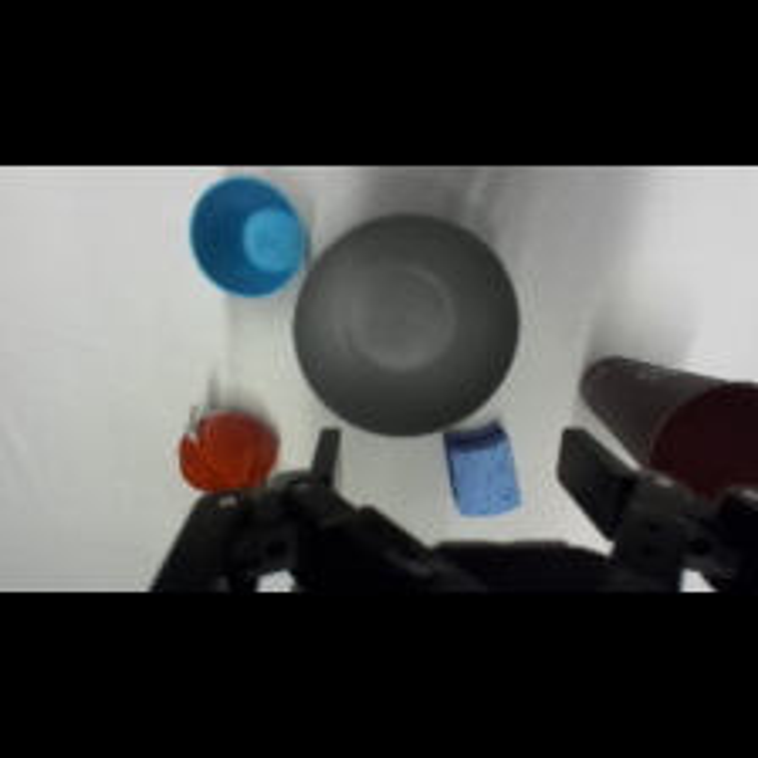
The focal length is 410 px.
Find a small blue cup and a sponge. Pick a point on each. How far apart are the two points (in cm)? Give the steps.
Small blue cup: at (248, 238), depth ≈ 36.2 cm
Sponge: at (482, 468), depth ≈ 37.8 cm
Offset in the image plane ≈ 29.6 cm
Depth offset = 37.8 - 36.2 = 1.6 cm
Straight-line distance = sqrt(offset in the image plane^2 + depth offset^2) = sqrt(29.6^2 + 1.6^2) = 29.6 cm
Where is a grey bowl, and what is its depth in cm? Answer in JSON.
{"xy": [407, 323], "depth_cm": 37.9}
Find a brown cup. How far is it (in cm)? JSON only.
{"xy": [678, 424], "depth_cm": 33.6}
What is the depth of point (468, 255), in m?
0.331
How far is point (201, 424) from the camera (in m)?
0.383
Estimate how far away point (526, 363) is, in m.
0.392
